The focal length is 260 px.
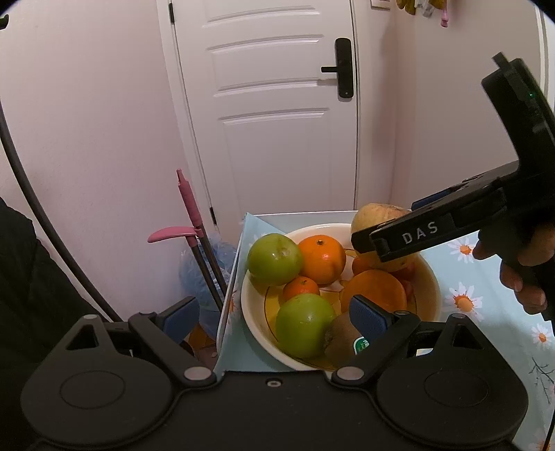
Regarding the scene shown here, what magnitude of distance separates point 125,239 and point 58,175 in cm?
32.7

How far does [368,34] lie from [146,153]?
1024 mm

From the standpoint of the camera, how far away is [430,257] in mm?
301

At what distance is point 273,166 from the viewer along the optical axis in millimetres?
1203

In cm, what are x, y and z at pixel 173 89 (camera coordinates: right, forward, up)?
(-45.5, 96.0, 68.1)

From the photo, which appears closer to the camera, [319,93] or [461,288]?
[461,288]

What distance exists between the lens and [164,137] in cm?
96.2

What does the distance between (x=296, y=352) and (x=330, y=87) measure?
3.556ft

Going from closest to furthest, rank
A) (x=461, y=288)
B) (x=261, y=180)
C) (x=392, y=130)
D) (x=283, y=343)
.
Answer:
(x=283, y=343) → (x=461, y=288) → (x=392, y=130) → (x=261, y=180)

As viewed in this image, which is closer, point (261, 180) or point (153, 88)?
point (153, 88)

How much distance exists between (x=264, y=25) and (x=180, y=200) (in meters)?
0.878

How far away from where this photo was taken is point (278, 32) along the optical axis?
2.669 feet

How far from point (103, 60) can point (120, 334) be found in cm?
85.6

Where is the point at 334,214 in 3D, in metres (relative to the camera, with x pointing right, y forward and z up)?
(0.078, 0.333, 0.033)

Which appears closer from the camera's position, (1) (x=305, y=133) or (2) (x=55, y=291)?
(2) (x=55, y=291)

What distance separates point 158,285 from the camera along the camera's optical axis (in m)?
0.909

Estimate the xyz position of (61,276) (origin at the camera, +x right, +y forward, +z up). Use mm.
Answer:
(-376, 339, -65)

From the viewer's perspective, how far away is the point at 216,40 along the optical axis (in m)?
0.836

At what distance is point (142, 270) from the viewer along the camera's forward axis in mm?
816

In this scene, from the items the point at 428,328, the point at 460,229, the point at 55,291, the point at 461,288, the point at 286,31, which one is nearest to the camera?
the point at 428,328

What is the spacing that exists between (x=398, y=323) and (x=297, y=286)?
0.525 ft

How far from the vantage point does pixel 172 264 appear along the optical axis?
3.436 ft

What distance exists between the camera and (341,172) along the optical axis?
1.197 metres
